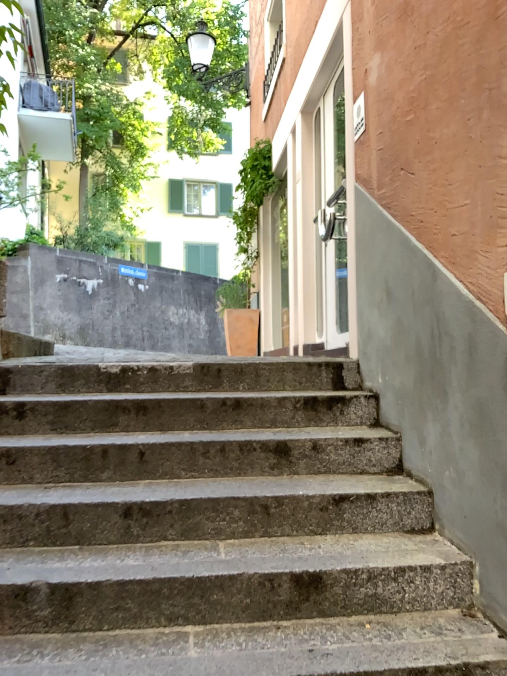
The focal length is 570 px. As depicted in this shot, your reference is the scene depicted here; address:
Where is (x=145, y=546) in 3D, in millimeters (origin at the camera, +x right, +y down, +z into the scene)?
(-378, 728, 1963)

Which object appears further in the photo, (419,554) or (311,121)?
(311,121)

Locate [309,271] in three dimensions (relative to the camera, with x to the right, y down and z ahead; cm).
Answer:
(44, -52, 459)

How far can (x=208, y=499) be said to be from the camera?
2.15m

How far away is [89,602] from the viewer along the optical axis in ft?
5.70

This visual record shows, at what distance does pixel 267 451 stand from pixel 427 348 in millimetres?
811

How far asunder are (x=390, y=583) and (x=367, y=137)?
7.10 ft

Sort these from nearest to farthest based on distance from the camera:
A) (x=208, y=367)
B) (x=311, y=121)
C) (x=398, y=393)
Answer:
(x=398, y=393), (x=208, y=367), (x=311, y=121)

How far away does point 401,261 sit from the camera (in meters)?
2.48

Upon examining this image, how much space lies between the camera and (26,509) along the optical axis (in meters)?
2.09

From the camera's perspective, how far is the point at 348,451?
248cm

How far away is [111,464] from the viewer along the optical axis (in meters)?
2.36

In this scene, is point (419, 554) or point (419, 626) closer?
point (419, 626)

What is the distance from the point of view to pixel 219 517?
2.12 meters

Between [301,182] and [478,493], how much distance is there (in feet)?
11.2

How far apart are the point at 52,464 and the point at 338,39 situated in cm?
289

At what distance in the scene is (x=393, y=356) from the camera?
259 cm

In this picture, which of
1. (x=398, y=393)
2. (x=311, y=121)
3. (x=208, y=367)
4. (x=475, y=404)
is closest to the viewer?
(x=475, y=404)

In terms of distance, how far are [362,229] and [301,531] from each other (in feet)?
5.48

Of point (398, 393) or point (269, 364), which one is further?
point (269, 364)

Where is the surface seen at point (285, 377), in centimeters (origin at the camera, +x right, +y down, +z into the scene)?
(16, 22, 300)

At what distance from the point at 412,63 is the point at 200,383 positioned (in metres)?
1.76

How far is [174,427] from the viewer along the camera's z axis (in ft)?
8.46
